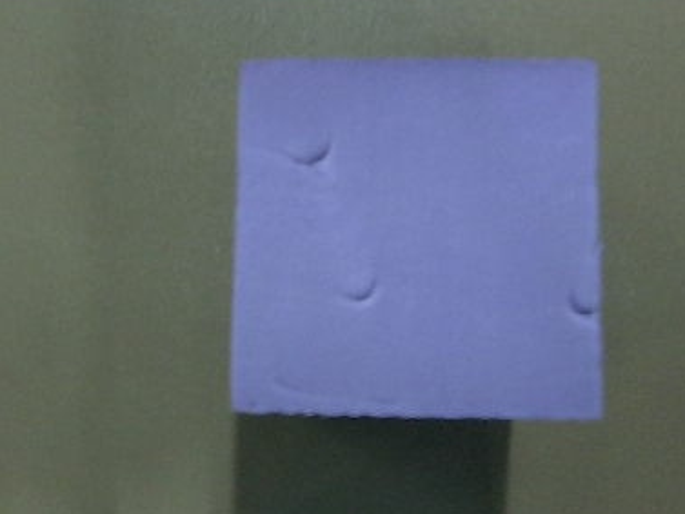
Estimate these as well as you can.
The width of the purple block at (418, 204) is 6.0 centimeters.
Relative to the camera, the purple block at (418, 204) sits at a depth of 14.1 centimeters.
